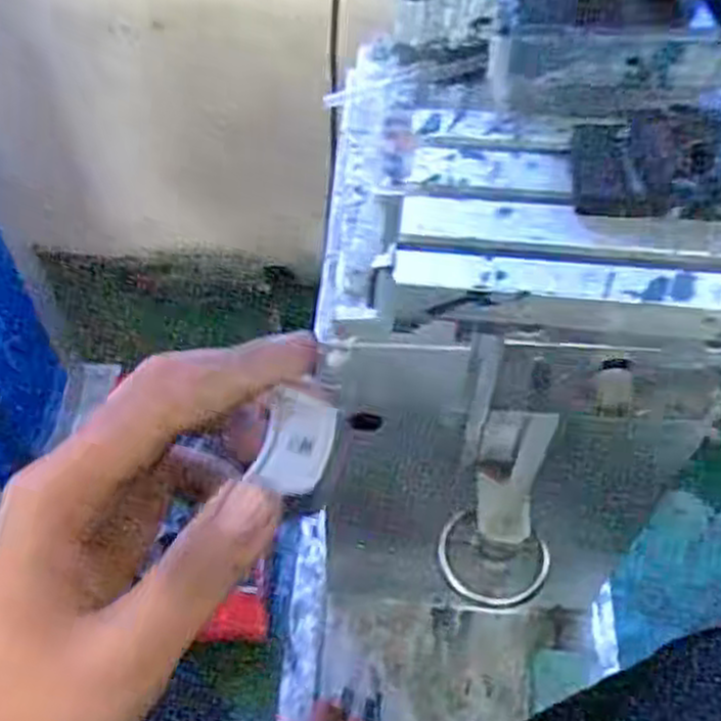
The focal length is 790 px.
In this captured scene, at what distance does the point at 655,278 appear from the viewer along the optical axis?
33.9cm

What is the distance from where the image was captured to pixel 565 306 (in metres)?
0.34

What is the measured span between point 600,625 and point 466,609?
184 mm

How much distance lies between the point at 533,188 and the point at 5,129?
1094mm

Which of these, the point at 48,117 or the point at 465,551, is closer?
the point at 465,551

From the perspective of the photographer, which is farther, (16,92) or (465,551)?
(16,92)

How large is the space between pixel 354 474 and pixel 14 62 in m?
0.80

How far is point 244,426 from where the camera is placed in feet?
0.74

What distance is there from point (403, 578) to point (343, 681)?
0.489ft

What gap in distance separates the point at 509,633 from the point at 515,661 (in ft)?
0.11

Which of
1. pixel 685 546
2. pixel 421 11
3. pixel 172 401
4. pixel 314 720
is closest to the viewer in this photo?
pixel 172 401

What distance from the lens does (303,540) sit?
1.09 m

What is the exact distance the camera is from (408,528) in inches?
39.04

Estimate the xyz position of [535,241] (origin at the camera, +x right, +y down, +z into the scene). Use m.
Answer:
(0.074, -0.049, 0.354)

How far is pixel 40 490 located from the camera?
0.20 metres

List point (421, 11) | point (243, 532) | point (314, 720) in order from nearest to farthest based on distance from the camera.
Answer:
point (243, 532) < point (421, 11) < point (314, 720)

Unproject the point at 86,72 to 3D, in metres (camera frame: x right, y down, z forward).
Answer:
(-0.427, -0.442, 1.253)

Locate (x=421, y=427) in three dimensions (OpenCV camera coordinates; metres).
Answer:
(0.076, 0.088, 1.001)

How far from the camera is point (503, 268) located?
1.128ft

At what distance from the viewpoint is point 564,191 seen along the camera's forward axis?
0.37 metres

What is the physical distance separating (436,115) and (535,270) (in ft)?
0.37

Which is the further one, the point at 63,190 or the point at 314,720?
the point at 63,190

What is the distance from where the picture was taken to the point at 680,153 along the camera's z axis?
37.1 cm
